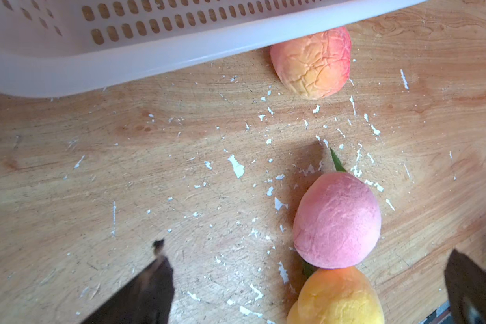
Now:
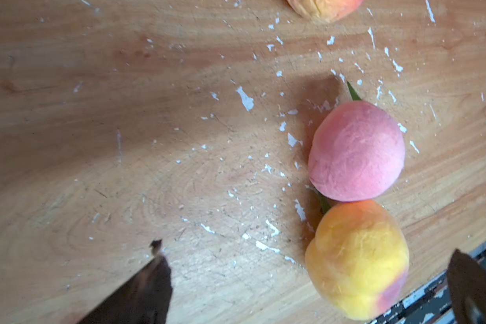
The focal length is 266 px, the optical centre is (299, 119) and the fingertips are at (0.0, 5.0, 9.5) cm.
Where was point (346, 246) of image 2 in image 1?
[327, 316]
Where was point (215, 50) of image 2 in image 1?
[211, 122]
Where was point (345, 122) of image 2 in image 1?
[328, 196]
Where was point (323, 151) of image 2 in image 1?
[308, 222]
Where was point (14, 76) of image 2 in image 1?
[19, 154]
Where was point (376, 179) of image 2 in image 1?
[356, 250]
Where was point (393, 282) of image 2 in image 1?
out of view
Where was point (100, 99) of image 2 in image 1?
[100, 172]
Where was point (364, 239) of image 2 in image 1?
[344, 308]
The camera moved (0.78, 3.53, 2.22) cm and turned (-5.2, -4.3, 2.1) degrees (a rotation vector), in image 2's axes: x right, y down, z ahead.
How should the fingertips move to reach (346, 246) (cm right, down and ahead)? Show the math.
Match in image 1: (327, 316)
Lens distortion: small, but non-square pixels can throw off triangulation
Depth by eye ≈ 18.8 cm
Right of the camera ≈ 3.3 cm
Down from the camera ≈ 8.4 cm
From the fingertips = (right, down, depth) - fingertips = (3.3, 8.4, 18.8) - (0.0, 5.0, 9.5) = (3.3, 3.4, 9.3) cm
Would the fingertips close on that exact spot? no
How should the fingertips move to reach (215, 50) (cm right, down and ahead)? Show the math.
Match in image 1: (211, 122)
Lens distortion: small, but non-square pixels can throw off triangulation
Depth by eye ≈ 21.1 cm
Right of the camera ≈ -6.7 cm
Down from the camera ≈ -5.2 cm
From the fingertips = (right, down, depth) - fingertips = (-6.7, -5.2, 21.1) - (0.0, 5.0, 9.5) = (-6.7, -10.2, 11.6) cm
Would the fingertips close on that exact spot? no
